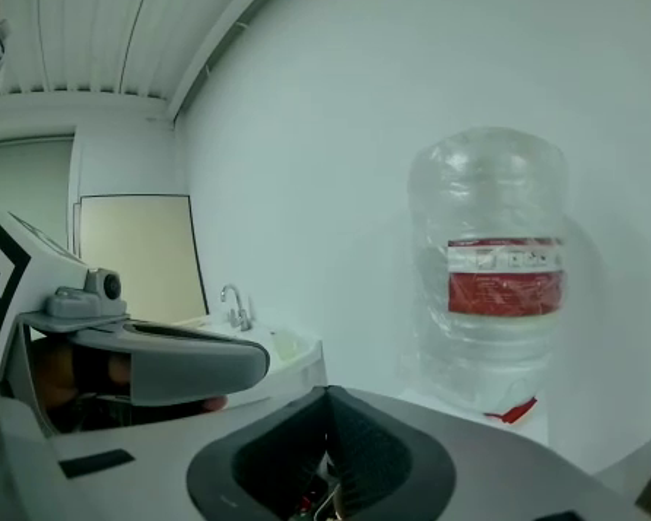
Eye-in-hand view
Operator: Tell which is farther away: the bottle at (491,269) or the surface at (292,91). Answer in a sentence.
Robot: The surface at (292,91) is further.
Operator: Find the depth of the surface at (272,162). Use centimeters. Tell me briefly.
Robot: Somewhere near 88.4 centimeters.
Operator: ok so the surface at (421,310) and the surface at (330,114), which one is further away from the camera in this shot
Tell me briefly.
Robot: Looks like the surface at (330,114).
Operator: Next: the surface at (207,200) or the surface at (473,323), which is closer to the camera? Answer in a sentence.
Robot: That would be the surface at (473,323).
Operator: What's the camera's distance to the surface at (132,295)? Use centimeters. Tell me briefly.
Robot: About 122.6 centimeters from the camera.
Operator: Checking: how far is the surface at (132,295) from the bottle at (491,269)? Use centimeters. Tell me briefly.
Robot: Close to 184.9 centimeters.
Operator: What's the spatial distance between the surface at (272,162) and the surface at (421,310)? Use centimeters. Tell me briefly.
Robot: Just about 83.0 centimeters.
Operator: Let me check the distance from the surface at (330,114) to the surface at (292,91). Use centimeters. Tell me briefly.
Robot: About 26.8 centimeters, straight-line.
